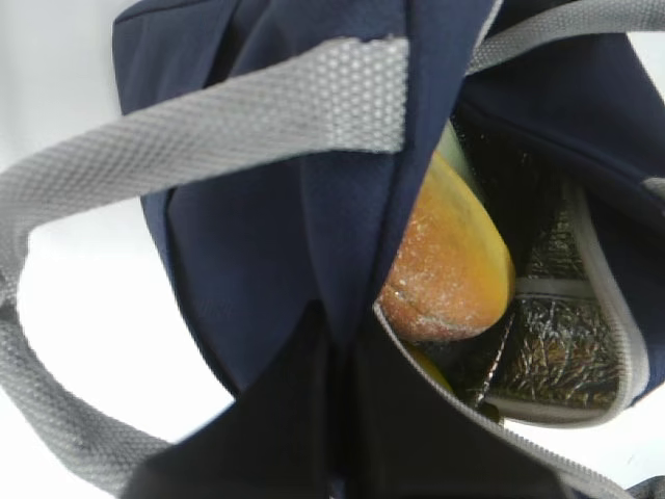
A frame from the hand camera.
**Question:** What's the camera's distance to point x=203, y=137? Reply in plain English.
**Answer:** The depth at point x=203, y=137 is 9.3 cm.

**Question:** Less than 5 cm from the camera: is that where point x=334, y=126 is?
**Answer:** no

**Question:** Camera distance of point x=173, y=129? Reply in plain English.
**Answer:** Point x=173, y=129 is at a depth of 9.3 cm.

